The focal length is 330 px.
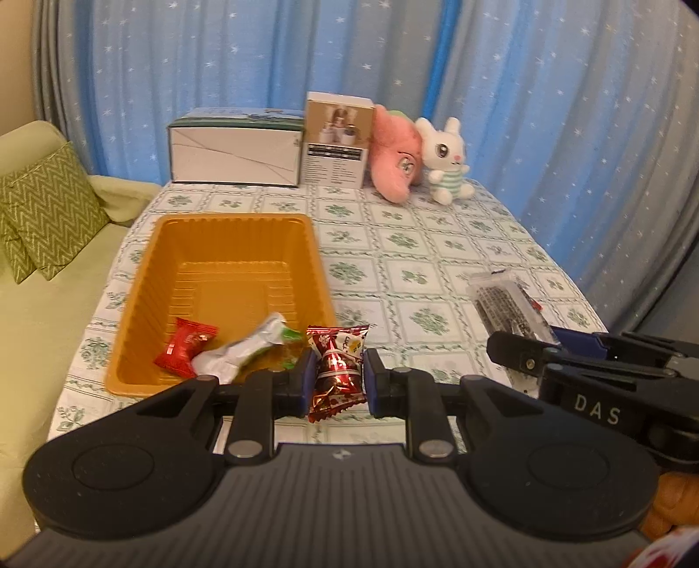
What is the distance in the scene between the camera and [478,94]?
0.674 metres

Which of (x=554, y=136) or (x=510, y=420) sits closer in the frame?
(x=510, y=420)

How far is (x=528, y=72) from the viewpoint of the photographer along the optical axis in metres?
0.644

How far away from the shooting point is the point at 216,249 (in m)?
0.407

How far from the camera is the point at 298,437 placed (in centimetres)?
25.9

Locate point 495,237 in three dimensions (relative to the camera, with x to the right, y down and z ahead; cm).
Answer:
(29.6, -7.9, 58.5)

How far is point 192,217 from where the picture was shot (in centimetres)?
38.3

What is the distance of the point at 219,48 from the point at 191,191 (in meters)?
0.494

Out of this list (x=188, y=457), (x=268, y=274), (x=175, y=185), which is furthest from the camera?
(x=175, y=185)

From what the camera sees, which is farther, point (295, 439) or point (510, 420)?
point (295, 439)

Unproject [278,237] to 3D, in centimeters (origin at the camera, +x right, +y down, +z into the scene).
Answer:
(-8.4, -5.2, 42.1)

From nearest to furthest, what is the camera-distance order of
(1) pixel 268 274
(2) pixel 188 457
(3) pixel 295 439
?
(2) pixel 188 457, (3) pixel 295 439, (1) pixel 268 274

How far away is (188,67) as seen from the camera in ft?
2.405

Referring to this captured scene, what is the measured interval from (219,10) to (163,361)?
88.6 centimetres

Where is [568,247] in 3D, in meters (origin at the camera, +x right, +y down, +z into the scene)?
(0.790, -0.106, 0.947)

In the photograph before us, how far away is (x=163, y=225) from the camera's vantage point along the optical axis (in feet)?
1.186

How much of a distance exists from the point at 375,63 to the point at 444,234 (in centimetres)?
49.8

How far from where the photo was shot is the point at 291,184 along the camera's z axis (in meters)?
0.605

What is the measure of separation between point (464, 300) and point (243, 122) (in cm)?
49.0

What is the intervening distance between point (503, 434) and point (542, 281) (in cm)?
54.4

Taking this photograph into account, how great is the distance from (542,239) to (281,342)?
967mm

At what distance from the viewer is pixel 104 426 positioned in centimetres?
5.6

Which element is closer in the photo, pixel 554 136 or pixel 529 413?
pixel 529 413
